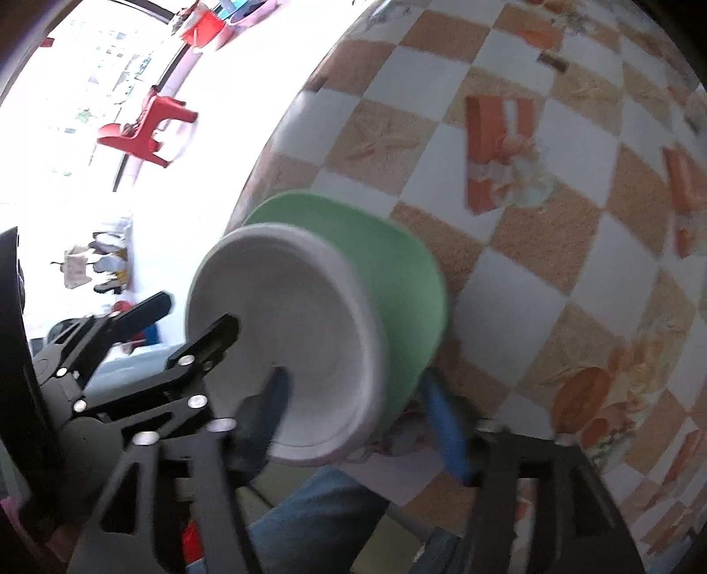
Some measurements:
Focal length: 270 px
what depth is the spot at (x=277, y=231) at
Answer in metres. ~0.119 metres.
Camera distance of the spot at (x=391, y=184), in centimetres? ~15.7 centimetres.
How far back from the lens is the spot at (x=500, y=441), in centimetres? ~6.6 centimetres.
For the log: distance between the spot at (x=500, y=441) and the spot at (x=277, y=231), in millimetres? ~121 millimetres.
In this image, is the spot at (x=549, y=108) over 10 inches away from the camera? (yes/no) No.
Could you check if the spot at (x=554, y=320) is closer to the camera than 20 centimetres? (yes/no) Yes.
